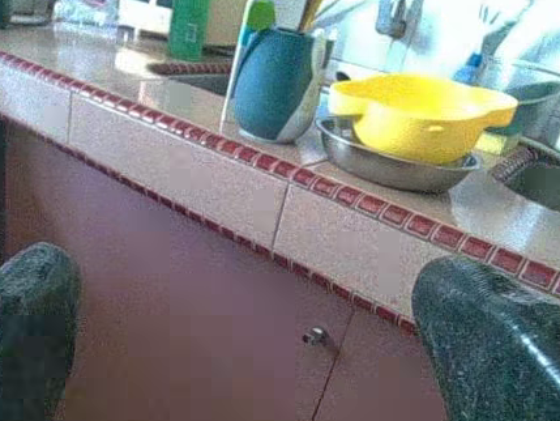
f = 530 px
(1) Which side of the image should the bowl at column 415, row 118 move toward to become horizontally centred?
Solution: left
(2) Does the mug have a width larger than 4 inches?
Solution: nope
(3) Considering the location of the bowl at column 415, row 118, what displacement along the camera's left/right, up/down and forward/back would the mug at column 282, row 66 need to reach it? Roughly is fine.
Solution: right by 4 inches / down by 2 inches / back by 2 inches
